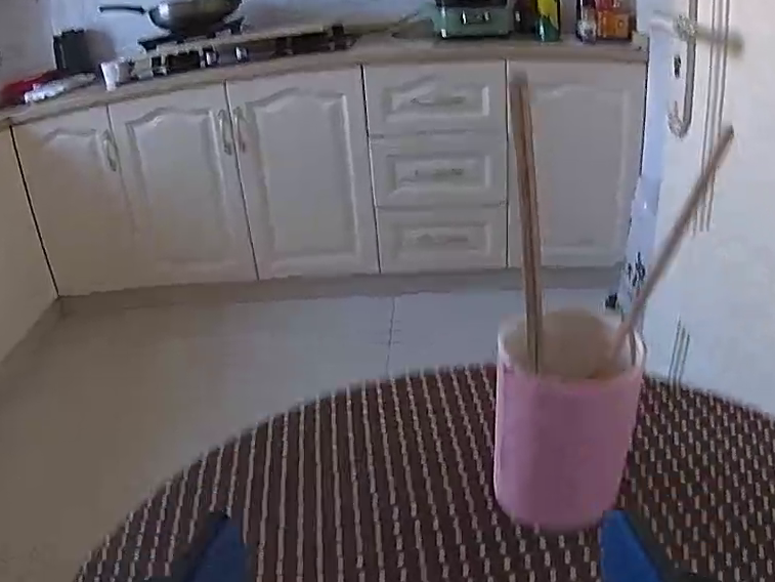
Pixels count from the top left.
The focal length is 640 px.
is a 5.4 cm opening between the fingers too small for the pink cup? Yep
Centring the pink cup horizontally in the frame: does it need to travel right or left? Left
